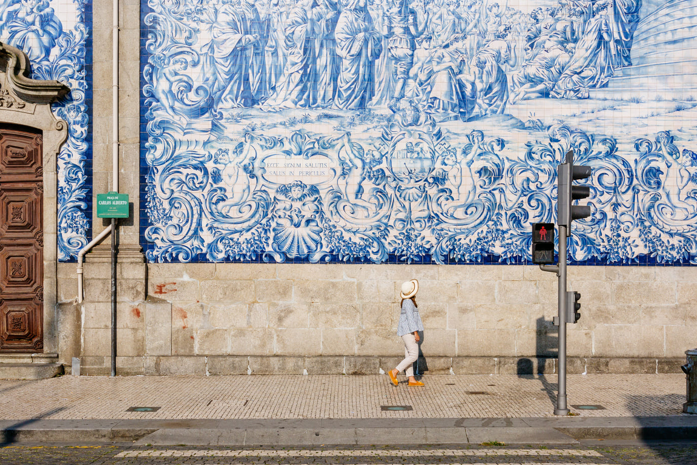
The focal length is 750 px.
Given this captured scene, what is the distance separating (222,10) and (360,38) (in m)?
2.30

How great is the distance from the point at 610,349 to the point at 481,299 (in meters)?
2.23

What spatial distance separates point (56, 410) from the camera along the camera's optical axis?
9377 millimetres

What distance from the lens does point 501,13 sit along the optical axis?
1227 centimetres

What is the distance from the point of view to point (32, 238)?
12249 millimetres

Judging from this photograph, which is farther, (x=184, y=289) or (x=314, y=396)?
(x=184, y=289)

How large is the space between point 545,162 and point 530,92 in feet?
3.77

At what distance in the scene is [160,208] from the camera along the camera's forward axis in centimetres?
1217

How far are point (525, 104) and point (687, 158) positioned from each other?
8.98 ft

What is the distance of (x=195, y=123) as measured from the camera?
40.0 feet

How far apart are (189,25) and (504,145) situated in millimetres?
5448

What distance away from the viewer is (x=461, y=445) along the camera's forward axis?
807 cm

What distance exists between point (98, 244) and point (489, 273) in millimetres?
6298

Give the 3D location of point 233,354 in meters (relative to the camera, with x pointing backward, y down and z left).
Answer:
(-12.11, 1.96, 1.85)

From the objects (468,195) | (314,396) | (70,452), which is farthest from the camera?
(468,195)

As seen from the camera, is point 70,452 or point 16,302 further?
point 16,302

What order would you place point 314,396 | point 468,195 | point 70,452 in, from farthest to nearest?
1. point 468,195
2. point 314,396
3. point 70,452

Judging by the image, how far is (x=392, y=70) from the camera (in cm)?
1217

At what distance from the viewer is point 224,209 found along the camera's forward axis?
12.2m

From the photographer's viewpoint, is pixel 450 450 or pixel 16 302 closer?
pixel 450 450

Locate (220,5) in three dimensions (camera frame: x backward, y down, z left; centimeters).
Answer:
(-1229, -369, 209)

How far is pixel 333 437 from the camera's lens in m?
8.25

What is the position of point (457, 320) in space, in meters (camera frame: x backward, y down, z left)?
(-12.11, 1.41, -1.74)
